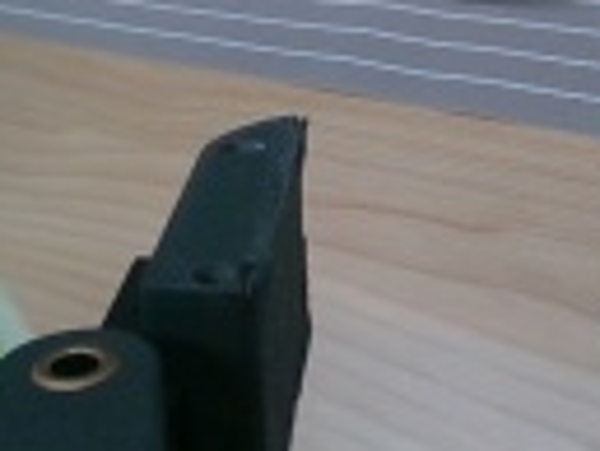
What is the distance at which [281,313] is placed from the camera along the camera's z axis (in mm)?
85

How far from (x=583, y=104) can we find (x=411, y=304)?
73mm

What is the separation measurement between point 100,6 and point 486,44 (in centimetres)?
16.0

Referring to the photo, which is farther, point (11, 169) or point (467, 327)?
point (11, 169)

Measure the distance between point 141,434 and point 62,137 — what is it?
11.15 inches

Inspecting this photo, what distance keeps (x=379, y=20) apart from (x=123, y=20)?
104mm

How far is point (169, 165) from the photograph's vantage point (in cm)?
31.0

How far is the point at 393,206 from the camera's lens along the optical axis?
0.27 meters

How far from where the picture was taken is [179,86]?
33.2 centimetres

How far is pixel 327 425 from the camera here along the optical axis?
0.23m

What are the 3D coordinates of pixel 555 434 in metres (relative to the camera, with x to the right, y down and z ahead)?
(0.054, 0.044, 0.212)

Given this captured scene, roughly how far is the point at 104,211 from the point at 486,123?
117mm

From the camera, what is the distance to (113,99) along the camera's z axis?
13.42 inches

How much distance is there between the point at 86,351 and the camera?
0.08m

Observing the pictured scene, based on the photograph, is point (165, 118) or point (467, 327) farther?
point (165, 118)

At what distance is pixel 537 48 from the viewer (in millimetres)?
284

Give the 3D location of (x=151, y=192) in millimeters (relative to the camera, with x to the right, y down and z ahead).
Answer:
(-44, -10, 305)

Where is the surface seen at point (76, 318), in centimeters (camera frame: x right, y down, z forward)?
(-6.0, 2.5, 28.4)

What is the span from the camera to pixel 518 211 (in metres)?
0.25
